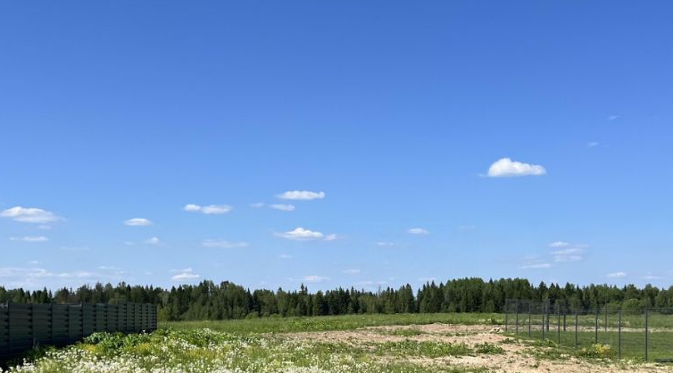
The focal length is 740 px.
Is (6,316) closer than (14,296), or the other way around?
(6,316)

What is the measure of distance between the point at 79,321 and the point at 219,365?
42.4ft

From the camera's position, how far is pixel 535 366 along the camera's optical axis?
21.2 meters

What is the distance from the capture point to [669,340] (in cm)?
3993

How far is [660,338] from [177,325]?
3282 centimetres

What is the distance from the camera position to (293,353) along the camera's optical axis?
2272cm

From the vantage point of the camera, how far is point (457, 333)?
132ft

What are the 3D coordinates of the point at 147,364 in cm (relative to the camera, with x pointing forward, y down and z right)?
(1884, 450, -473)

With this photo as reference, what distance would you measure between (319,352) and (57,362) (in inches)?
333

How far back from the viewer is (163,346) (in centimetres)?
2283

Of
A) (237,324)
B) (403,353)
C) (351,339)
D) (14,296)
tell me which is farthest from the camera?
(14,296)

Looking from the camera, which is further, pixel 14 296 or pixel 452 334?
pixel 14 296

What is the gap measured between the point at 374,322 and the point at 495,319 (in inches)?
384

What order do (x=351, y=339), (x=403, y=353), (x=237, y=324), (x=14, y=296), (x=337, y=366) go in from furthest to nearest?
(x=14, y=296) > (x=237, y=324) > (x=351, y=339) > (x=403, y=353) > (x=337, y=366)

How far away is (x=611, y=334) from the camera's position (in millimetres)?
44432

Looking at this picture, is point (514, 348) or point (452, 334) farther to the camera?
point (452, 334)

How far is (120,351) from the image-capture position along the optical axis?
74.2 feet

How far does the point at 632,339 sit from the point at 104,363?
30.7 m

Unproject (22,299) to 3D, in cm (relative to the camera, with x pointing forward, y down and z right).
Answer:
(8036, 1205, -3312)

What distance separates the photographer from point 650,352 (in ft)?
95.6

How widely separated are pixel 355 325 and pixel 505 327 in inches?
456

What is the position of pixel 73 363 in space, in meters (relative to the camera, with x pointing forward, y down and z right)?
(18.42, 4.35, -6.40)

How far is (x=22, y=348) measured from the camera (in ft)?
74.2
